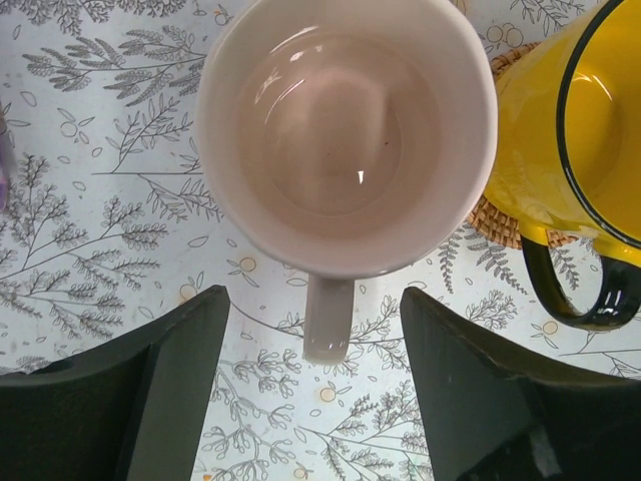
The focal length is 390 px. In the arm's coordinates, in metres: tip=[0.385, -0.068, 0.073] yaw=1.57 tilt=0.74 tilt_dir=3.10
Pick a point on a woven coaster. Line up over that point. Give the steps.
Woven coaster: at (495, 224)
Going straight down, the gripper lands at: (313, 294)
Error right in the picture ≈ 0.099 m
Error up in the picture ≈ 0.021 m
Picture right, in the arm's axes = (cos(yaw), sin(yaw)) = (cos(1.57), sin(1.57)) = (0.001, 1.000)
Picture up, in the arm's axes = (-sin(yaw), cos(yaw)) = (-1.000, 0.001)
Move = error right × picture right + error up × picture up = 0.099 × (0.001, 1.000) + 0.021 × (-1.000, 0.001) = (-0.021, 0.099) m
New position = tip + move = (0.385, -0.068) + (-0.021, 0.099) = (0.364, 0.031) m
Length of the move = √((-0.021)² + 0.099²) = 0.101 m
Lined up before the move (within 0.02 m)? 0.101 ≥ 0.02, so no
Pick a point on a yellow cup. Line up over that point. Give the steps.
Yellow cup: at (566, 174)
Going straight down, the gripper lands at: (313, 294)
Error right in the picture ≈ 0.077 m
Error up in the picture ≈ 0.043 m
Picture right, in the arm's axes = (cos(yaw), sin(yaw)) = (cos(1.57), sin(1.57)) = (0.001, 1.000)
Picture up, in the arm's axes = (-sin(yaw), cos(yaw)) = (-1.000, 0.001)
Move = error right × picture right + error up × picture up = 0.077 × (0.001, 1.000) + 0.043 × (-1.000, 0.001) = (-0.043, 0.077) m
New position = tip + move = (0.385, -0.068) + (-0.043, 0.077) = (0.342, 0.009) m
Length of the move = √((-0.043)² + 0.077²) = 0.088 m
Lined up before the move (within 0.02 m)? 0.088 ≥ 0.02, so no
